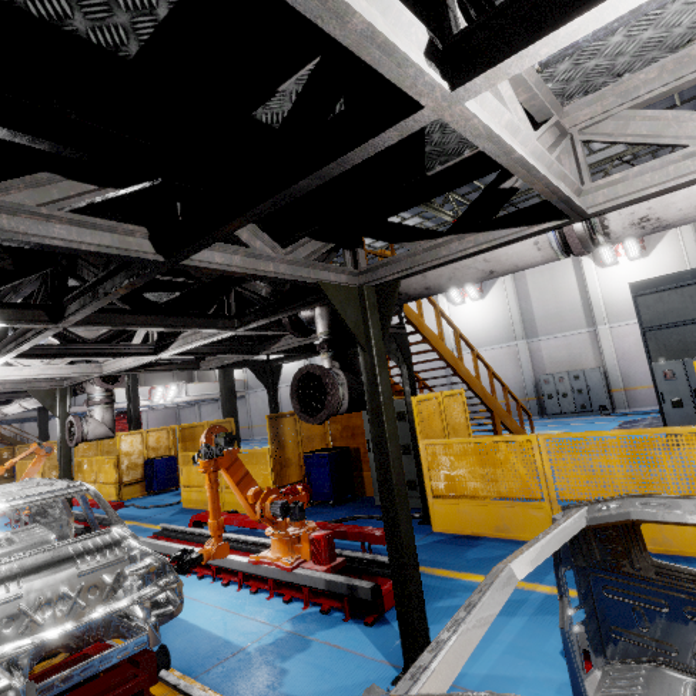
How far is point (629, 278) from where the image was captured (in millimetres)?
21772

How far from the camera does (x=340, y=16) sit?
118 centimetres

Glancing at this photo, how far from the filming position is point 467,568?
620cm

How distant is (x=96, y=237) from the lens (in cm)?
256

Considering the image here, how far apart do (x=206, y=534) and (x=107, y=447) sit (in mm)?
13384

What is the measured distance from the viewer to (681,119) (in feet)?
9.26

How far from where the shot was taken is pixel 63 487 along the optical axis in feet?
16.9

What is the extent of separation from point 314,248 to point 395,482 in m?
2.17

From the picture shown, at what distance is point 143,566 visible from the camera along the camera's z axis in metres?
4.41

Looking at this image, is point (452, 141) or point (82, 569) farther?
point (82, 569)

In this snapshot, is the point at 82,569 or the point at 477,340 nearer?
the point at 82,569

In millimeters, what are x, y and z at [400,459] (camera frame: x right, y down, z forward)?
(458, 993, 4159)

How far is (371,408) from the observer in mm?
4180

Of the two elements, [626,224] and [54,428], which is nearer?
[626,224]

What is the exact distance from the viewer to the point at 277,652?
470cm

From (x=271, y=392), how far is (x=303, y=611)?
19.8 ft

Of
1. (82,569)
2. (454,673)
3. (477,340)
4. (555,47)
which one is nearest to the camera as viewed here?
(454,673)

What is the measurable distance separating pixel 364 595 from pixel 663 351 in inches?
472

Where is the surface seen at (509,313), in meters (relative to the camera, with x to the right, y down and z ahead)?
(8.77, -1.94, 25.13)

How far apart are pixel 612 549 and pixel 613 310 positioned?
76.7 feet

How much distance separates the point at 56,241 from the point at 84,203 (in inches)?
13.4

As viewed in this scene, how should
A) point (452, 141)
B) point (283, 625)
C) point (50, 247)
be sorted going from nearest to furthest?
point (50, 247), point (452, 141), point (283, 625)

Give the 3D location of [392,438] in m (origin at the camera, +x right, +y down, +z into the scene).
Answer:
(0.39, 0.80, 4.13)
